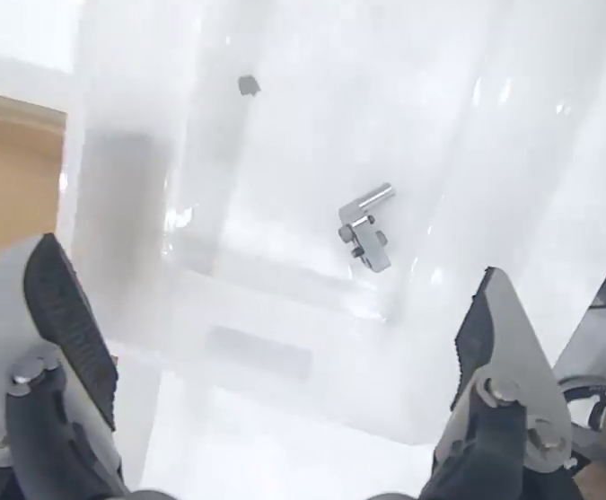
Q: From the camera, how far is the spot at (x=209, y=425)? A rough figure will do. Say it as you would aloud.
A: Thirteen inches
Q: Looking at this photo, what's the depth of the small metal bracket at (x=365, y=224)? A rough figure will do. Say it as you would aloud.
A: Ten inches
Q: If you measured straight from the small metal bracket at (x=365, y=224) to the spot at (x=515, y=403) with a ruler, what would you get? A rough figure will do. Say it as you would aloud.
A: Seven inches
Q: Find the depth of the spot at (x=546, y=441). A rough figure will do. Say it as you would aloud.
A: Three inches
